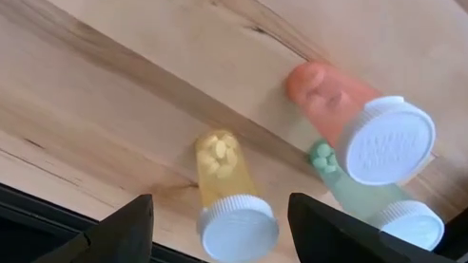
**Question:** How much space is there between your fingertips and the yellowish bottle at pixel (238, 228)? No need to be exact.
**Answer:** around 1cm

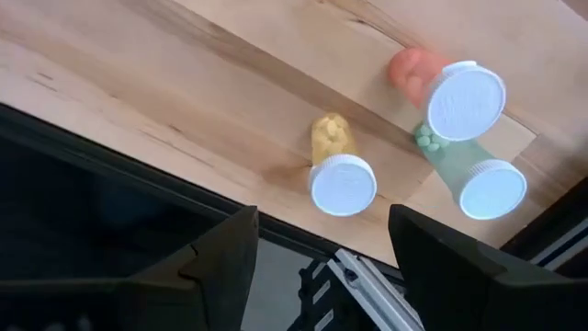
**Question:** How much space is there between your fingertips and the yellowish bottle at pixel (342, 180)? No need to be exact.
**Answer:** around 2cm

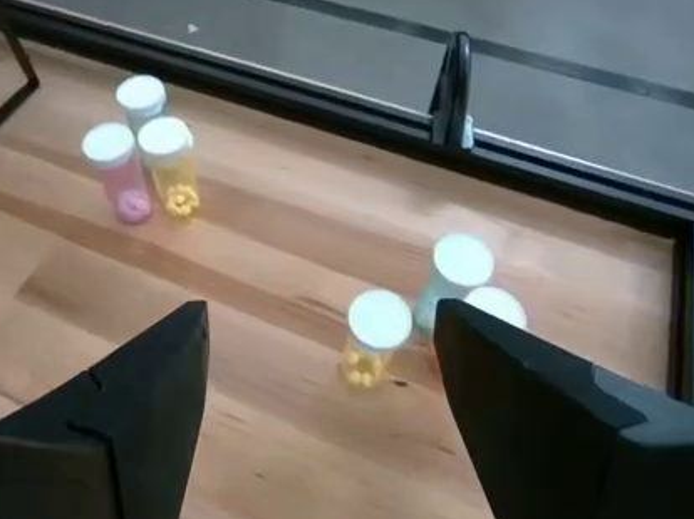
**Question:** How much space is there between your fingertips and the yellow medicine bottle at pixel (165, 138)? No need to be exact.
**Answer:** around 19cm

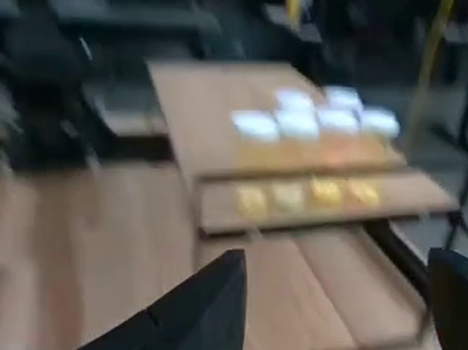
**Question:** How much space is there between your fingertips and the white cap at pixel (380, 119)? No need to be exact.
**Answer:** around 23cm

